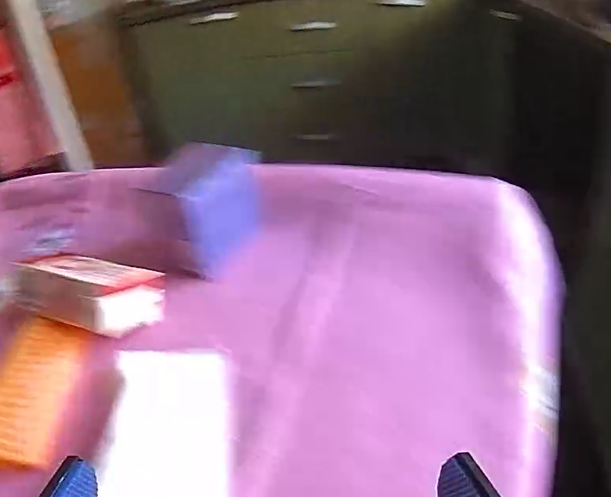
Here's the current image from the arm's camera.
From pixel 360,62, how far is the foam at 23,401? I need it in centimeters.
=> Straight line: 161.5 centimeters.
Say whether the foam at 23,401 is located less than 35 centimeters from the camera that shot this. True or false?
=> True
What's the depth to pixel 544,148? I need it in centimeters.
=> Depth: 115.4 centimeters.
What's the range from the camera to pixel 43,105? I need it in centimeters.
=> Its depth is about 116.5 centimeters.
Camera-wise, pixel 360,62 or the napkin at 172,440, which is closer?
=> The closer one is the napkin at 172,440.
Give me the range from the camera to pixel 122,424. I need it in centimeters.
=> Looks like 24.0 centimeters.
